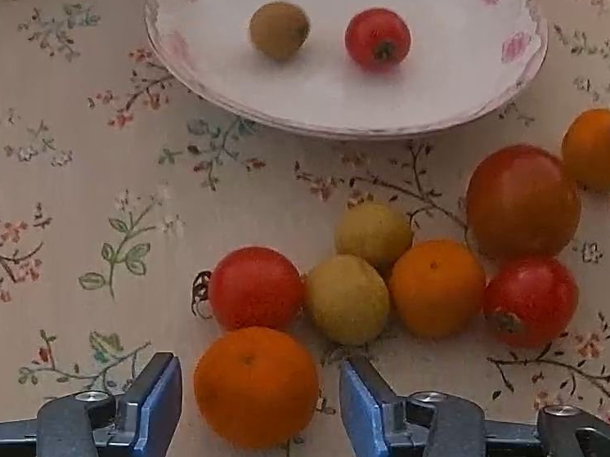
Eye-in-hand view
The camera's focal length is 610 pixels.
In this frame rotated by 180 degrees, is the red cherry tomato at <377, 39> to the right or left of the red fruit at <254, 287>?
left
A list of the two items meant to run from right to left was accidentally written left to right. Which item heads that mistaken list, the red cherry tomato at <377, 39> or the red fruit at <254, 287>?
the red fruit
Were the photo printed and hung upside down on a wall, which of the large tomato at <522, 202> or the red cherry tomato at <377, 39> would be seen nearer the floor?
the red cherry tomato
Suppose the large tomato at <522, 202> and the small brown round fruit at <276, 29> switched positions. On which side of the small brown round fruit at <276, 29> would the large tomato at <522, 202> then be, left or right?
left
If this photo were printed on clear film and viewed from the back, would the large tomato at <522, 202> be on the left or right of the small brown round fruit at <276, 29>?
left
